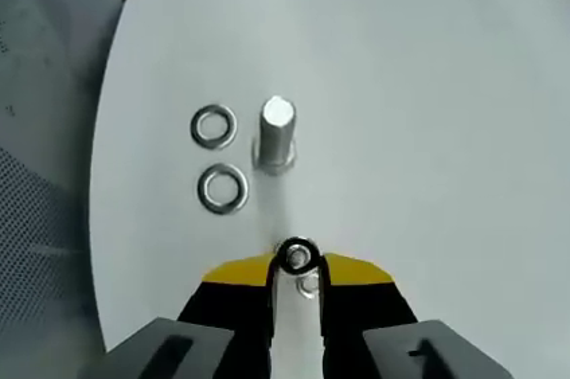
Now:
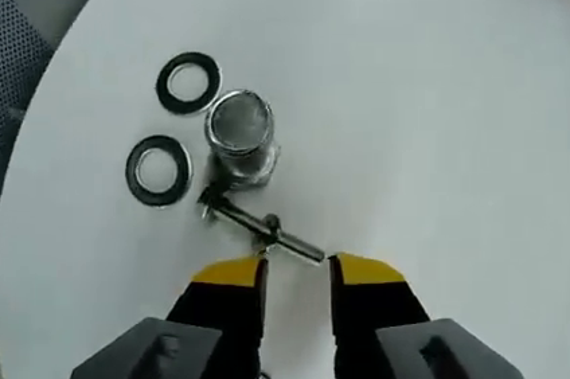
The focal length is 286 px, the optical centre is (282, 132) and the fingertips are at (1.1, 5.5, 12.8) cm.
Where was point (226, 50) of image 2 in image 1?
[224, 90]
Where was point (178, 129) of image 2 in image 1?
[223, 158]
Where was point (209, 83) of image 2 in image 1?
[227, 121]
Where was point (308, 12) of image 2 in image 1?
[263, 46]
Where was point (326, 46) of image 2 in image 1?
[286, 62]
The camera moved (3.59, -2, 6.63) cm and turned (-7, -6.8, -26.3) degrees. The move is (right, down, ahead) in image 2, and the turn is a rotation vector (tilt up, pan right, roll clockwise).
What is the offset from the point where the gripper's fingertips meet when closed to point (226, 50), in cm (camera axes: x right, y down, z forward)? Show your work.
Match in image 1: (224, 90)
Lens distortion: small
With the camera's turn undone = (224, 90) rotated by (7, 6.8, 26.3) degrees = (289, 41)
Disparity in x = 289 - 226 = 63 px
Pixels from centre = 289 - 282 = 7 px
Depth = (focal length * move right - pixels from centre * move ahead) / disparity = (286 * 3.59 - 7 * 6.63) / 63 = (1026.74 - 46.41) / 63 = 980.33 / 63 = 15.6 cm
Right of the camera ≈ -3.2 cm
Down from the camera ≈ -4.7 cm
Offset = (right, down, depth) - fingertips = (-3.2, -4.7, 15.6) - (1.1, 5.5, 12.8) = (-4.3, -10.2, 2.8) cm
Between the fingers? no
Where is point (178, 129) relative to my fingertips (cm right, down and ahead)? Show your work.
Match in image 1: (223, 158)
Lens distortion: small
With the camera's turn undone = (223, 158) rotated by (7, 6.8, 26.3) degrees = (259, 103)
Disparity in x = 259 - 178 = 81 px
Pixels from centre = 259 - 282 = -23 px
Depth = (focal length * move right - pixels from centre * move ahead) / disparity = (286 * 3.59 - (-23) * 6.63) / 81 = (1026.74 - (-152.49)) / 81 = 1179.23 / 81 = 14.6 cm
Right of the camera ≈ -5.6 cm
Down from the camera ≈ -0.1 cm
Offset = (right, down, depth) - fingertips = (-5.6, -0.1, 14.6) - (1.1, 5.5, 12.8) = (-6.7, -5.6, 1.8) cm
Between the fingers? no
